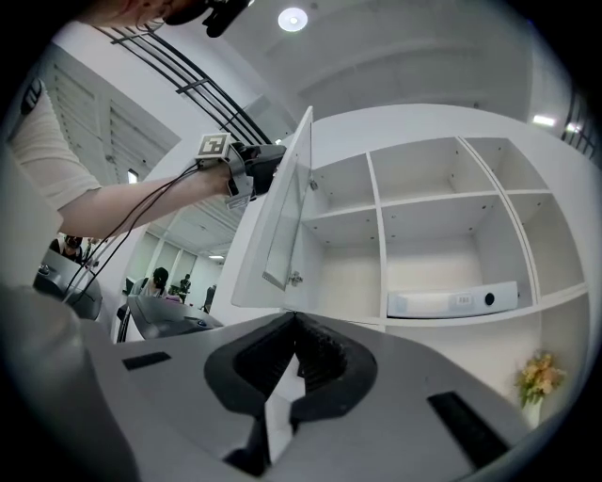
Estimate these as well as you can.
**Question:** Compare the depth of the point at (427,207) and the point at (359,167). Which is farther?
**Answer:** The point at (359,167).

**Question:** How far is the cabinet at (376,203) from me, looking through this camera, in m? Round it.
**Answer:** 0.39 meters.

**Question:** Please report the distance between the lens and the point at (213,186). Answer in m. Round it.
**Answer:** 0.25 meters.

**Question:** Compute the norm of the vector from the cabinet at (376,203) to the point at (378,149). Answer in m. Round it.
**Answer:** 0.31 meters.

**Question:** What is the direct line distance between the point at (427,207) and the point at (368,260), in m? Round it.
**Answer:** 0.30 meters.

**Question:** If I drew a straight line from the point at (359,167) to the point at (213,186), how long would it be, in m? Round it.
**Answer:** 0.61 meters.

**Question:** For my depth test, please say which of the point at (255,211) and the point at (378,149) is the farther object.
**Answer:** The point at (255,211).

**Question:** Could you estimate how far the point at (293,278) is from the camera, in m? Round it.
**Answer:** 0.45 meters.

